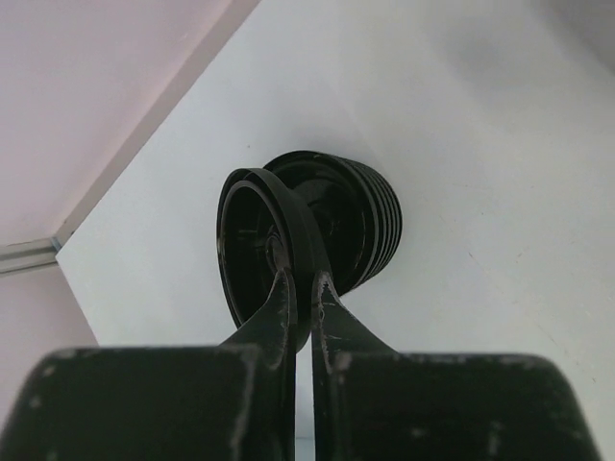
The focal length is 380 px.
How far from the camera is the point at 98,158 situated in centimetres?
40.7

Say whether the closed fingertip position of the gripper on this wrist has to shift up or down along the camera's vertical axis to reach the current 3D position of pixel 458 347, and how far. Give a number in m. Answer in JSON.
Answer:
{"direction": "down", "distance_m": 0.061}

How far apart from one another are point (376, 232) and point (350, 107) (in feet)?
0.35

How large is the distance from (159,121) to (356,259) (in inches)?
10.41

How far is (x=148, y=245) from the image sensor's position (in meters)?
0.39

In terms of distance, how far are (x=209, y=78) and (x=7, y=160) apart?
0.20m

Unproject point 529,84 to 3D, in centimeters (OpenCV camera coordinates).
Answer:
(12.8, -8.7, 21.7)

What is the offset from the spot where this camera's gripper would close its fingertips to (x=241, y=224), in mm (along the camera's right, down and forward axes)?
(-37, -23, 60)

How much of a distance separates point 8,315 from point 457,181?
1.700ft

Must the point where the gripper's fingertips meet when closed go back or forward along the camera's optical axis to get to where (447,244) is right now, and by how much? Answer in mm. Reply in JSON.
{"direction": "forward", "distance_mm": 102}

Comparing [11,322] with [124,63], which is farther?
[11,322]

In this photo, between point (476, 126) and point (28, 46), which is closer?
point (476, 126)

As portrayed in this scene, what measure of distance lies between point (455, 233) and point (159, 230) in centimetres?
28.5

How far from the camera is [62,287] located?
507 mm

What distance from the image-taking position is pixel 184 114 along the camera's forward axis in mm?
344

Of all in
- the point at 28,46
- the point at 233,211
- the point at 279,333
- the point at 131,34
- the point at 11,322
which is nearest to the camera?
the point at 279,333

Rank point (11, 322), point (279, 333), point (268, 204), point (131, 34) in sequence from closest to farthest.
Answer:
1. point (279, 333)
2. point (268, 204)
3. point (131, 34)
4. point (11, 322)

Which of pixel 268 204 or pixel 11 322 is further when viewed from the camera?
pixel 11 322

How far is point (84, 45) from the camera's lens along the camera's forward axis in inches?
11.06

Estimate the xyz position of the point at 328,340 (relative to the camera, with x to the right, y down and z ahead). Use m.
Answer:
(0.004, 0.023, 0.080)

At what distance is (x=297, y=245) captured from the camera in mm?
148

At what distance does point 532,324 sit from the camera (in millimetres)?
233

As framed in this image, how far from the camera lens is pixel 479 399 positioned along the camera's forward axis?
1.23 inches

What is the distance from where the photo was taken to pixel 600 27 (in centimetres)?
19.9

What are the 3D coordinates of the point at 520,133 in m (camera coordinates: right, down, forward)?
(0.125, -0.060, 0.222)

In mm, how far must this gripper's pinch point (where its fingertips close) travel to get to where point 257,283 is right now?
70

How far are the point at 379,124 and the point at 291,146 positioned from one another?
0.237 ft
